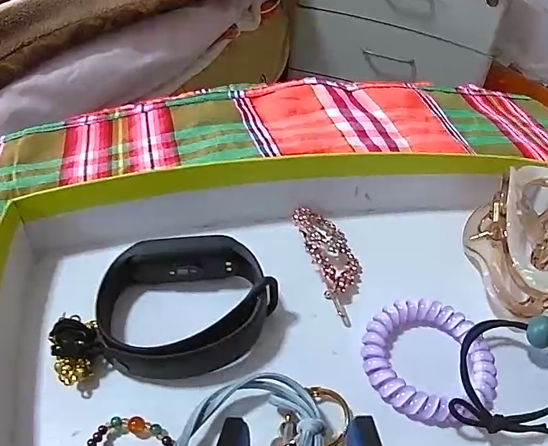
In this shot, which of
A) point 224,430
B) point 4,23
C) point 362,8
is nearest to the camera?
point 224,430

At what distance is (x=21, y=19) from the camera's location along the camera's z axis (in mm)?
410

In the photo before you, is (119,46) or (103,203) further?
(119,46)

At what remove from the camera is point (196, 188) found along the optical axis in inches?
7.35

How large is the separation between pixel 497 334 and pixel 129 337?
0.490 ft

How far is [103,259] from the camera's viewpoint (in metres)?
0.18

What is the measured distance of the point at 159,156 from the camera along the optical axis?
0.773ft

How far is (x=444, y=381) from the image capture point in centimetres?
14.7

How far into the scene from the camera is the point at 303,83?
29.5 cm

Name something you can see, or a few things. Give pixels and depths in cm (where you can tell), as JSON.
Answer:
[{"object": "purple spiral tie", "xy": [417, 358]}, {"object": "pink rhinestone clip", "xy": [327, 254], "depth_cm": 18.9}, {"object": "black elastic hair tie", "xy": [511, 412]}, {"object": "grey nightstand", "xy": [403, 16], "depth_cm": 74.7}, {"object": "black wristband", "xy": [180, 311], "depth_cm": 16.4}, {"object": "grey-blue hair tie", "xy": [219, 399]}]

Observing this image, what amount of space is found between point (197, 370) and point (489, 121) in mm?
285

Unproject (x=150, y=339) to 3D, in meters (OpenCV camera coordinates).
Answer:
(-0.046, 0.041, 0.154)

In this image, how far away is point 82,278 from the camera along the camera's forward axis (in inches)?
6.80

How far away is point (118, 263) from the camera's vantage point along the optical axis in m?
0.16

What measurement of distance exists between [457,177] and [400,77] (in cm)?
68.7

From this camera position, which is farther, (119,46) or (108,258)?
(119,46)

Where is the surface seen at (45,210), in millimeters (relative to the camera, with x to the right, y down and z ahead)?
(-97, -9, 172)

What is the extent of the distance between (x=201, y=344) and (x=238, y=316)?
0.02 m
